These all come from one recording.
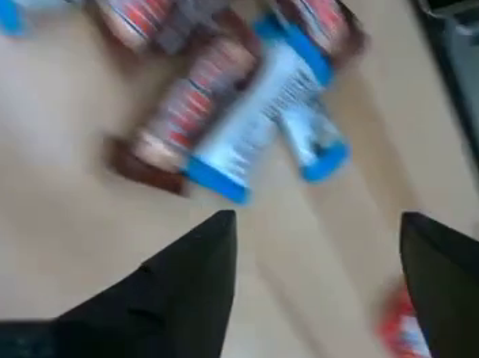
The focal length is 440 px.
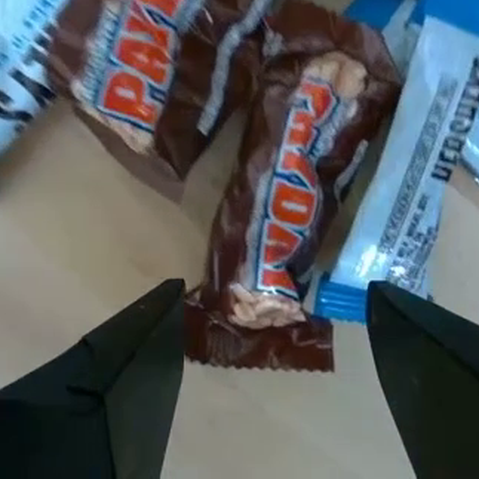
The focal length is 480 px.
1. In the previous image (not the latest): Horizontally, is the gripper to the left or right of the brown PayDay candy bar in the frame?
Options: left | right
right
